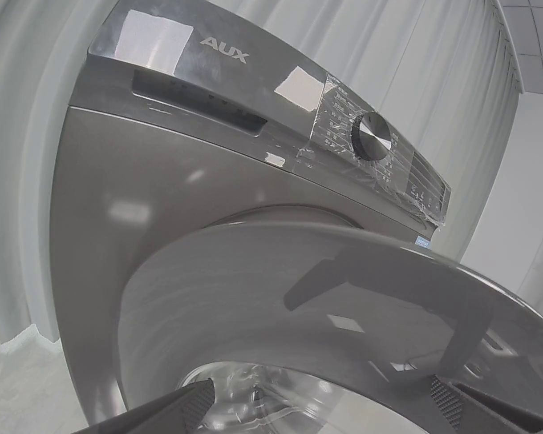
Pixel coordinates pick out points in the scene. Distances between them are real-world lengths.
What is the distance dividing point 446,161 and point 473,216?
3.352 feet

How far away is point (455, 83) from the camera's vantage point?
3.517 feet

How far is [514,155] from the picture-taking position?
5.230 feet

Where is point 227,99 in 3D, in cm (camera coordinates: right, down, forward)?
(-4.0, -10.2, 19.8)

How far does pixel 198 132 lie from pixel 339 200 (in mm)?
178

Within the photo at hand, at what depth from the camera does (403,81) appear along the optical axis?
3.030ft

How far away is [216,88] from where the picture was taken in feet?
0.63

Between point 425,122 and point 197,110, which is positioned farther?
point 425,122

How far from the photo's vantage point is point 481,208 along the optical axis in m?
1.80

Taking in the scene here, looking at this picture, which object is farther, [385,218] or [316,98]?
[385,218]

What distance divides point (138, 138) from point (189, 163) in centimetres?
4.9

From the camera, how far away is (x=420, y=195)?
1.142ft

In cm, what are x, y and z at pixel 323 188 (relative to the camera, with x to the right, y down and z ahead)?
(6.0, -3.5, 27.0)

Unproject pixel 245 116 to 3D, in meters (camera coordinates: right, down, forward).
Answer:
(-0.026, -0.093, 0.215)

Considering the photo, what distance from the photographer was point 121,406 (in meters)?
0.20

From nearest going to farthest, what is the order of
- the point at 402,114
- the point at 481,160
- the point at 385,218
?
the point at 385,218
the point at 402,114
the point at 481,160

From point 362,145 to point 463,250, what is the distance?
2.50 metres

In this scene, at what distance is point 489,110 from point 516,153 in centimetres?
78.6

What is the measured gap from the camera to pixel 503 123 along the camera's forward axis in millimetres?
1536

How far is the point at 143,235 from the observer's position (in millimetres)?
210

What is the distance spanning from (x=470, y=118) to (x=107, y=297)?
6.639 ft

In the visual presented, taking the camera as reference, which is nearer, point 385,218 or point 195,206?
point 195,206

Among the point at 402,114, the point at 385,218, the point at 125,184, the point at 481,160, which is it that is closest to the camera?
the point at 125,184
